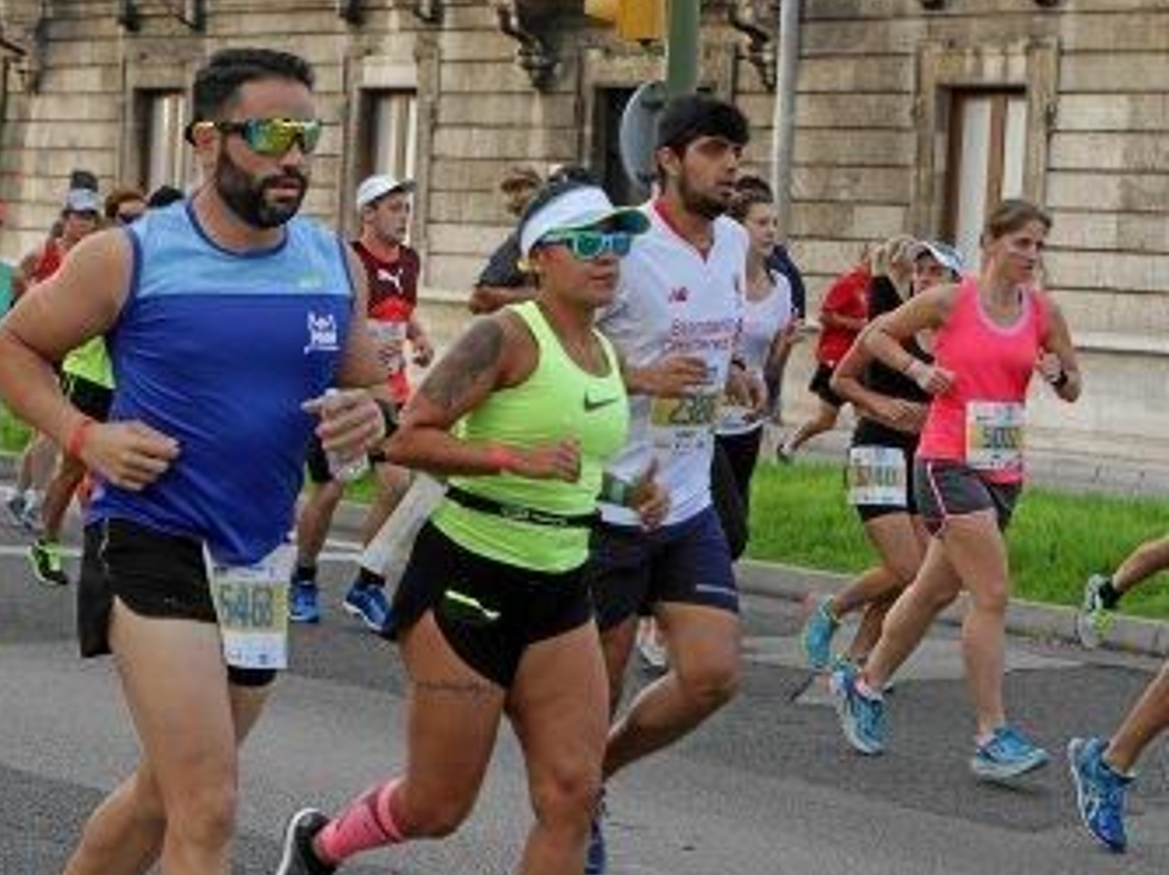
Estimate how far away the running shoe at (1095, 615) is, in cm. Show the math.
Opposite edges: (1107, 576), (1082, 646)
True size across the line of sight: about 31.6 cm
Apparent size = sqrt((1107 - 1082)^2 + (646 - 576)^2) = 74 px
Focal length: about 2980 px
Depth = focal length * true size / apparent size = 2980 * 31.6 / 74 = 1272.5 cm
